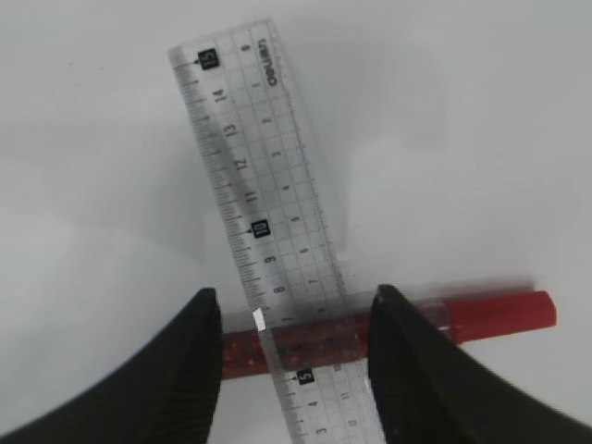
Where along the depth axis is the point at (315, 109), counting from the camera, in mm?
132 mm

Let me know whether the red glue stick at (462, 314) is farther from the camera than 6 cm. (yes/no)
Yes

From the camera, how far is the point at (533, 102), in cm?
13.3 cm

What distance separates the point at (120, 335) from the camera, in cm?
15.5 cm

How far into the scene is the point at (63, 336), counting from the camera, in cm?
15.4 cm

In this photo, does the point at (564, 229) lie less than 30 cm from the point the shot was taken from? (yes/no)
Yes

